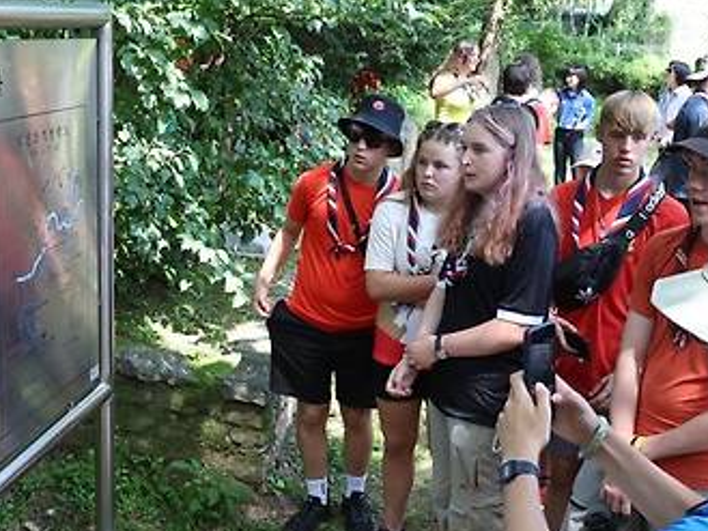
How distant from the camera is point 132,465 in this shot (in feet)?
13.7

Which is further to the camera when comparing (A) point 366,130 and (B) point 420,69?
(B) point 420,69

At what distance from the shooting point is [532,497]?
186 centimetres

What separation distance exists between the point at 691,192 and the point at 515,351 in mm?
712

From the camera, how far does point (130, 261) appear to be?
5040 millimetres

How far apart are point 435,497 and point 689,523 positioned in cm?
206

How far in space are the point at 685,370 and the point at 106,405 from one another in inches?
77.4

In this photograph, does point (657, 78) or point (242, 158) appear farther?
point (657, 78)

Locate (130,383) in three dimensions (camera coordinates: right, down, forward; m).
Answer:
(-1.01, 0.53, 4.15)

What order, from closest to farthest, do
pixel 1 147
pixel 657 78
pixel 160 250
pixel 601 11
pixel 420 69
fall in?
pixel 1 147, pixel 160 250, pixel 420 69, pixel 657 78, pixel 601 11

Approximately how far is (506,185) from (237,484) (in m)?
1.82

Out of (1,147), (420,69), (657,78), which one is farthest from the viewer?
(657,78)

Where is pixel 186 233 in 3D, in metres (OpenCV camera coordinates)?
(-0.84, -0.16, 4.70)

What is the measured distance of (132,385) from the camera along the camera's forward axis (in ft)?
13.6

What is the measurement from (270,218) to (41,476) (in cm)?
202

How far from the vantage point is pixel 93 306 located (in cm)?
329

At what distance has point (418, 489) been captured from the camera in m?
4.52

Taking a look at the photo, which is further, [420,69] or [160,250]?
[420,69]

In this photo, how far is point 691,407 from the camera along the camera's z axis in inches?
112

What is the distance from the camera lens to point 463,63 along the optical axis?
881 cm

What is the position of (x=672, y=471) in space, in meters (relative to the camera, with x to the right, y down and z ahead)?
(0.90, 0.59, 2.82)

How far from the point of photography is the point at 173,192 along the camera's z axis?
465 cm

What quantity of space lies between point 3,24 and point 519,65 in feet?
21.4
